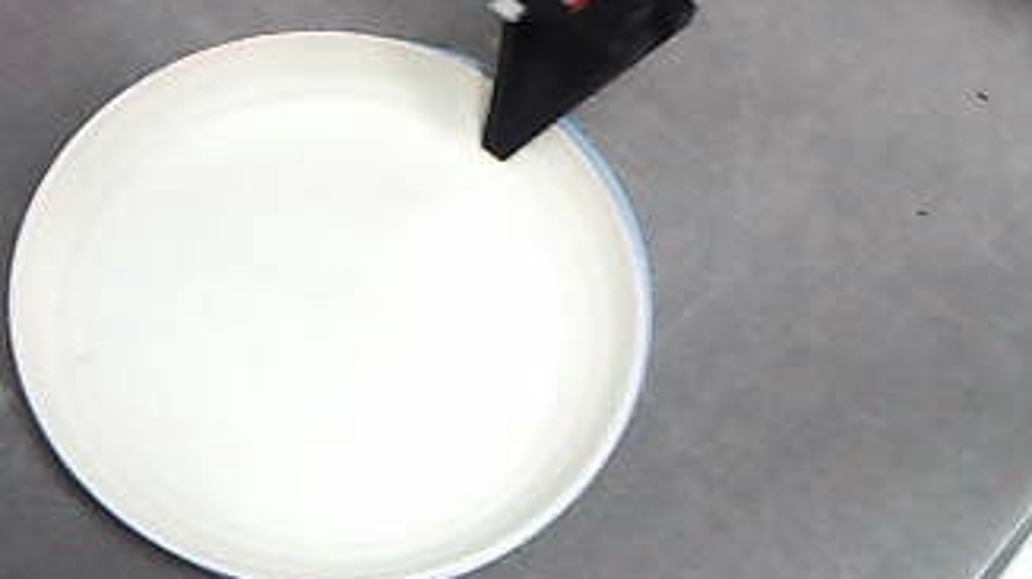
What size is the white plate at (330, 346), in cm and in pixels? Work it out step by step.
Actual span ≈ 22.7 cm
Edge pixels: (67, 149), (589, 477)
Span in pixels = sqrt((589 - 67)^2 + (477 - 149)^2) = 616 px
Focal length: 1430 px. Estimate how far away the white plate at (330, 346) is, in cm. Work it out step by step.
Depth = focal length * actual span / span in pixels = 1430 * 22.7 / 616 = 52.7 cm
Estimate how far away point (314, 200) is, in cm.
54.3
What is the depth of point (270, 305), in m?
0.520
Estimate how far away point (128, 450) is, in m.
0.478
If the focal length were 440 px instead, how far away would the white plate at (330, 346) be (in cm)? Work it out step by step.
Depth = focal length * actual span / span in pixels = 440 * 22.7 / 616 = 16.2 cm
